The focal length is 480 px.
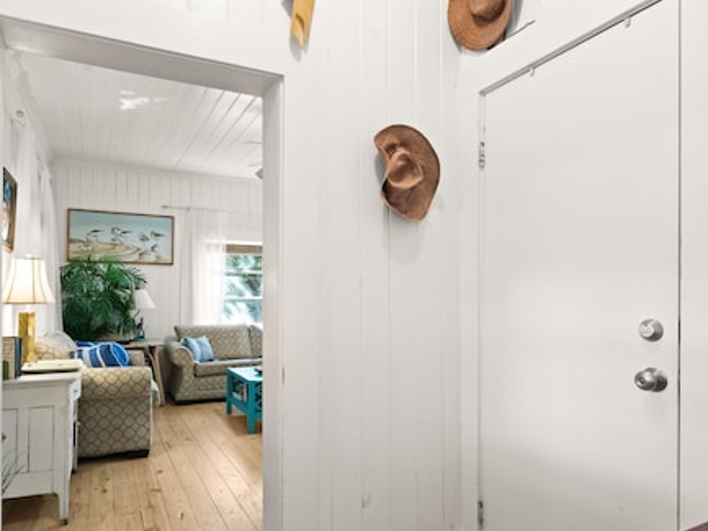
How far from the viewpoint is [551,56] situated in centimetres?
172

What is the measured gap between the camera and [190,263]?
228 inches

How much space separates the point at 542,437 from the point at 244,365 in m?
3.90

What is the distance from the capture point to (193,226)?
5.80 m

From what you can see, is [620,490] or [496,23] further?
[496,23]

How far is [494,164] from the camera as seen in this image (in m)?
1.93

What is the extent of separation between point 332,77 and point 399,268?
0.75m

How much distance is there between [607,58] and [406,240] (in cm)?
84

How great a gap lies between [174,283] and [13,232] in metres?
2.62

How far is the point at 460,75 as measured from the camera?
2.08 metres

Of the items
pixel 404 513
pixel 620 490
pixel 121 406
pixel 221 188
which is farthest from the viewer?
pixel 221 188

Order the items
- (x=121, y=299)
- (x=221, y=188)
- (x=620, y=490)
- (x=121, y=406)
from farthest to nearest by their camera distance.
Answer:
1. (x=221, y=188)
2. (x=121, y=299)
3. (x=121, y=406)
4. (x=620, y=490)

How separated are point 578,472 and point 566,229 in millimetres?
786

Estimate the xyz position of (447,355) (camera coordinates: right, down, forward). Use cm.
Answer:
(37, 37, 198)

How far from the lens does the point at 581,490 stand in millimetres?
1561

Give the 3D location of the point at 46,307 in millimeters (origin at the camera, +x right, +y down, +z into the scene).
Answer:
(-2710, 376, 4011)

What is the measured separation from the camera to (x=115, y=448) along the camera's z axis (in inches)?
121

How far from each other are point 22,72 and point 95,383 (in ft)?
6.88

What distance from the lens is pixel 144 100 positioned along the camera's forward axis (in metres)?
3.57

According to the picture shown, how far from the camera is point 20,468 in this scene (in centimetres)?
222

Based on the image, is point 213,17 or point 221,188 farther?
point 221,188

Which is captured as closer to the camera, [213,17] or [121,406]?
[213,17]

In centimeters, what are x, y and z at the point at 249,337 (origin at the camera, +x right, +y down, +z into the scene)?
(-126, 87, 562)
